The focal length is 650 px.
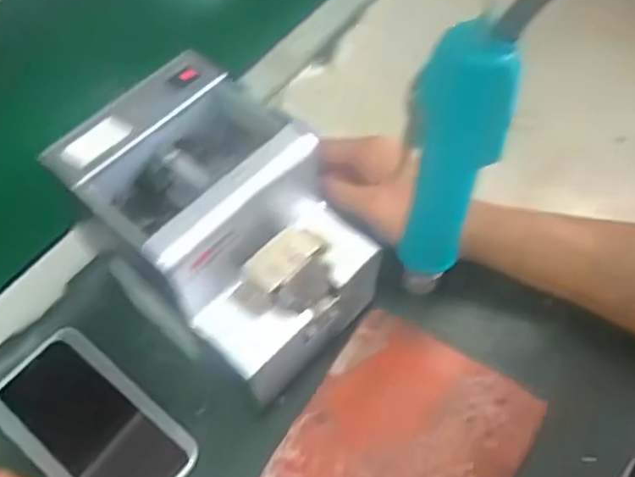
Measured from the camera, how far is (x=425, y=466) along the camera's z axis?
393 mm

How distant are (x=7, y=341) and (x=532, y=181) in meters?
0.481

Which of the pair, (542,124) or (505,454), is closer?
(505,454)

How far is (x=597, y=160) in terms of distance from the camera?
0.602m

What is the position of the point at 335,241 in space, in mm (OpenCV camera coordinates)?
(12, 3, 443)

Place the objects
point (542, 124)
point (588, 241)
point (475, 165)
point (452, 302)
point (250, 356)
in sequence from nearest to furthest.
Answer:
point (475, 165)
point (250, 356)
point (588, 241)
point (452, 302)
point (542, 124)

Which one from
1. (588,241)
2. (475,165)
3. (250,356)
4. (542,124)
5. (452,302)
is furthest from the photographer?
(542,124)

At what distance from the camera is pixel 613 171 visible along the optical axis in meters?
0.608

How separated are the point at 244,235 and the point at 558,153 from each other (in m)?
0.330

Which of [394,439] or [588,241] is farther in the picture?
[588,241]

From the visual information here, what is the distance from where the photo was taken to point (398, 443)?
0.401 meters

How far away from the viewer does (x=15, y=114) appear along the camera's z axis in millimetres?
1187

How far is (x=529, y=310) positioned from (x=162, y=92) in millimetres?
312

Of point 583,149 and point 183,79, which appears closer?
point 183,79

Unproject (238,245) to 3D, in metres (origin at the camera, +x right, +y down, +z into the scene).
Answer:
(-0.052, 0.005, 0.425)

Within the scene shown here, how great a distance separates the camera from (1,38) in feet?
3.543

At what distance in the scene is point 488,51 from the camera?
284mm

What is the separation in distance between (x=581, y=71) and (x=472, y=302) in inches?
8.14

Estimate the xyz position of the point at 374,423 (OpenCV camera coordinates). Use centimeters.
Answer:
(3.6, 11.6, 40.6)

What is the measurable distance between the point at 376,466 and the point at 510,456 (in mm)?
82

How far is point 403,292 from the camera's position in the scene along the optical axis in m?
0.507

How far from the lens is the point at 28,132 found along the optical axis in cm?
121.6

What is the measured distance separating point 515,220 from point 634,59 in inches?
6.84
